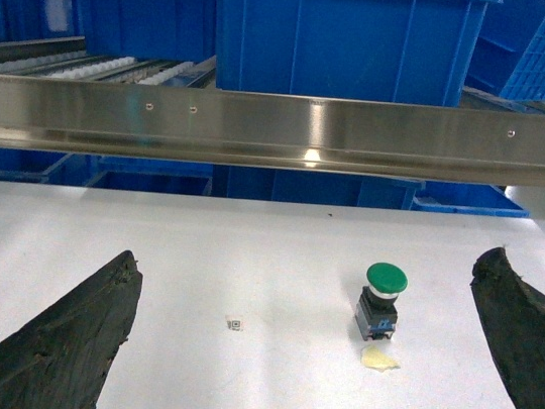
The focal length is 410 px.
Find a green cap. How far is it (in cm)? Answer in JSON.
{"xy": [386, 277], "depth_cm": 38.2}
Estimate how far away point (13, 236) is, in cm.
51.2
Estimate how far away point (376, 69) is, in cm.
50.6
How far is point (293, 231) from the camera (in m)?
0.552
